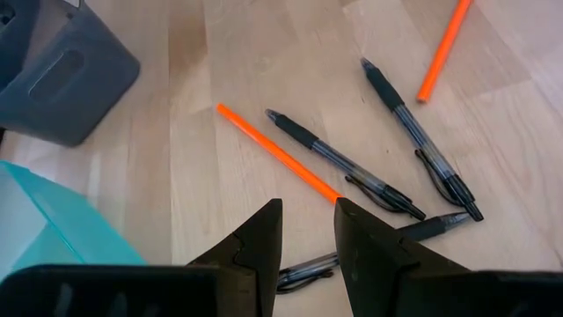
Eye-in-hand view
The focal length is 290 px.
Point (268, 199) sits 8.5 in from the camera.
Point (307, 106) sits 9.3 in from the camera.
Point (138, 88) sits 12.3 in from the camera.
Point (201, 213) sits 9.0 in from the camera.
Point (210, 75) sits 11.2 in from the camera.
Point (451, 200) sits 6.9 in from the camera.
